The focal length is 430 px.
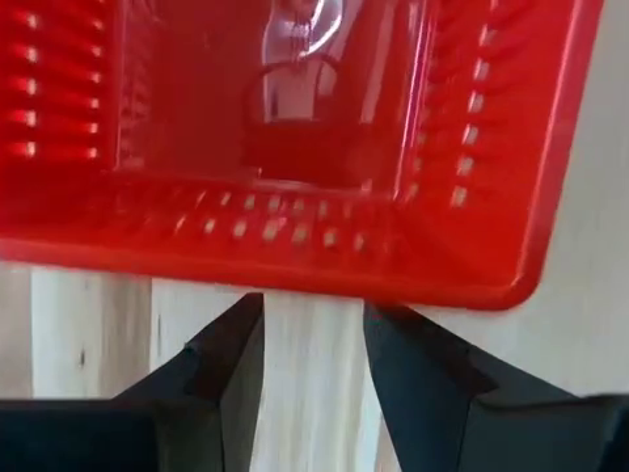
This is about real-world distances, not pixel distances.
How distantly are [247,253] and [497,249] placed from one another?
0.05 m

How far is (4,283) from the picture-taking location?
0.476ft

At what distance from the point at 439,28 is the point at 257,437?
15.7 centimetres

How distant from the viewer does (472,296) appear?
3.46 inches

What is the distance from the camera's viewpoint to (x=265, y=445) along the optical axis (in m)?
0.16

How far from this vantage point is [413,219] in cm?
13.2

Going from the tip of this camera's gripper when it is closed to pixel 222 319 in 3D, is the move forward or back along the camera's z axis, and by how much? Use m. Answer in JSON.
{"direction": "back", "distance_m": 0.024}

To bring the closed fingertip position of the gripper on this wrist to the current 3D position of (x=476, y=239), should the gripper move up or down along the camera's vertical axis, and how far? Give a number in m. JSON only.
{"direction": "up", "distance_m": 0.019}

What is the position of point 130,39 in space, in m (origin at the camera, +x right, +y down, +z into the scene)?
(-0.060, -0.064, 0.133)

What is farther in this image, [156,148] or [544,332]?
[544,332]

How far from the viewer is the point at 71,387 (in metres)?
0.15

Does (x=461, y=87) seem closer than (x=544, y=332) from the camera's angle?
Yes

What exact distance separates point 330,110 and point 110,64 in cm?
7.3

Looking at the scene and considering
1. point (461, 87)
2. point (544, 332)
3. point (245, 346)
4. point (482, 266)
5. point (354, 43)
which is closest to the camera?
point (245, 346)

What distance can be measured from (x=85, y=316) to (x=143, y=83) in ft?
0.28

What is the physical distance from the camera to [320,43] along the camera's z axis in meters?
0.14

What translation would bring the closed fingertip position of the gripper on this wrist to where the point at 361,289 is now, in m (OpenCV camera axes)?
(0.008, -0.009, -0.021)

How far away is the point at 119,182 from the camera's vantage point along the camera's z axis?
0.13 m

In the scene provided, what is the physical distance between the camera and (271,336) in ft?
0.51

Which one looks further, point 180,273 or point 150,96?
point 150,96

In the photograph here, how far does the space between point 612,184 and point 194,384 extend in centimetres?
15.8

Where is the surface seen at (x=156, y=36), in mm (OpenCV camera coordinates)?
(-51, -65, 134)

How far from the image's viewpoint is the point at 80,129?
0.399 feet

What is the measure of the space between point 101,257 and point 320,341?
9.2cm

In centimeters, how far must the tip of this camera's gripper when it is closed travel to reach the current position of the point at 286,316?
4.7

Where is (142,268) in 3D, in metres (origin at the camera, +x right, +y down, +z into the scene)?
(-0.036, 0.007, 0.086)

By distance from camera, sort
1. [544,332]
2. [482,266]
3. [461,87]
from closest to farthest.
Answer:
[482,266], [461,87], [544,332]
